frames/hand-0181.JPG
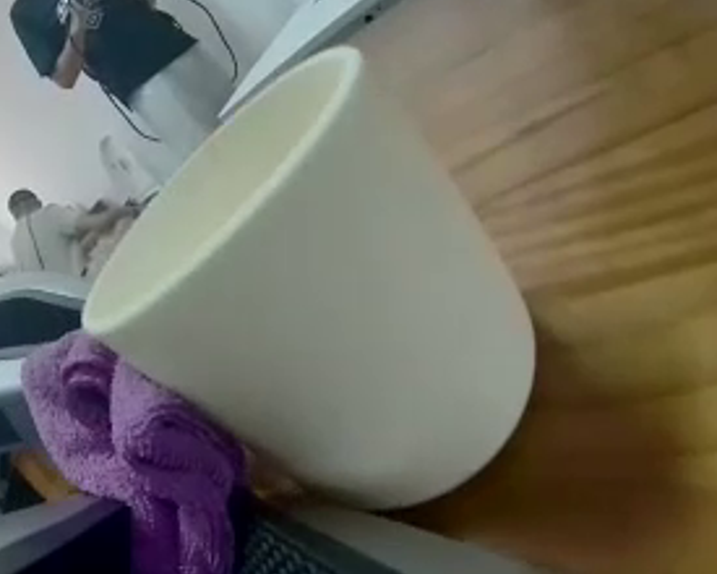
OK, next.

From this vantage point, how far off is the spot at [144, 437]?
approximately 0.08 m
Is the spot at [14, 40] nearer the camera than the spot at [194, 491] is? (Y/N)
N
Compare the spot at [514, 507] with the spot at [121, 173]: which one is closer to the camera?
the spot at [514, 507]
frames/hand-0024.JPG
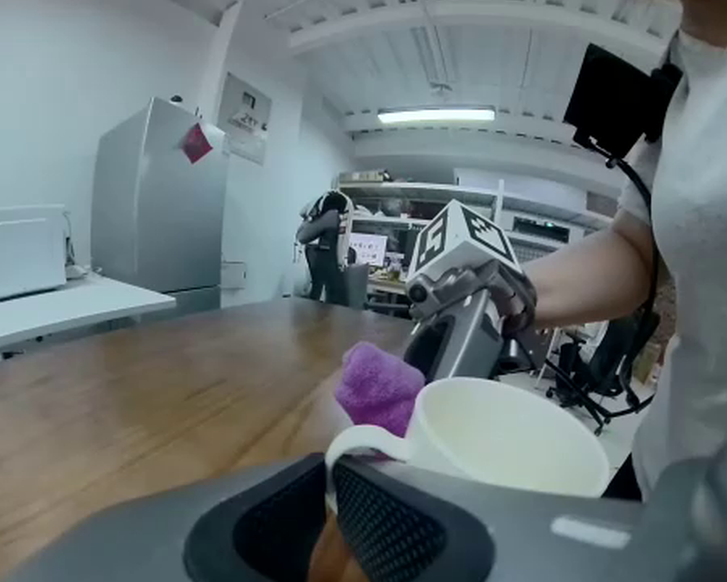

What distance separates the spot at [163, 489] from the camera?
approximately 0.09 m
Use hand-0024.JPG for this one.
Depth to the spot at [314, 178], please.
approximately 2.70 m
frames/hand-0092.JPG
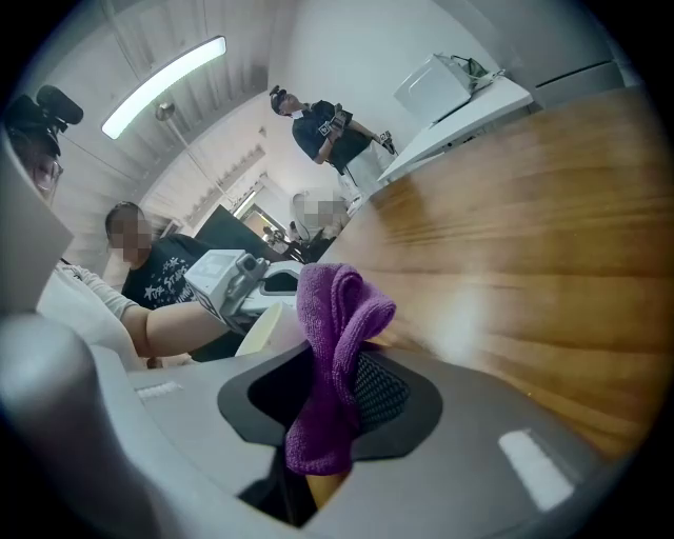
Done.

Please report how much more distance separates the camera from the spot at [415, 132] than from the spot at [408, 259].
approximately 0.95 m
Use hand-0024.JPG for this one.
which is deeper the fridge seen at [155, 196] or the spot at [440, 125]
the spot at [440, 125]
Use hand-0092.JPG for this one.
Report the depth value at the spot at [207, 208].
approximately 2.70 m
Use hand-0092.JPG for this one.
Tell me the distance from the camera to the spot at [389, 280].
approximately 0.19 m
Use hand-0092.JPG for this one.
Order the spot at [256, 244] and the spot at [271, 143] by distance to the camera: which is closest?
the spot at [256, 244]
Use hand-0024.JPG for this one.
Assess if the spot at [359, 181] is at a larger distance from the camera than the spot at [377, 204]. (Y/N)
N
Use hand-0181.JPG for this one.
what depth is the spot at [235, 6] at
approximately 1.47 m
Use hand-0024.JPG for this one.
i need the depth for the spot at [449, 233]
approximately 0.22 m
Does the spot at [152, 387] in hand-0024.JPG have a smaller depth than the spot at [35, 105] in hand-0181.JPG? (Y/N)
Y
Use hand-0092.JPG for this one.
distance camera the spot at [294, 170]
approximately 2.95 m
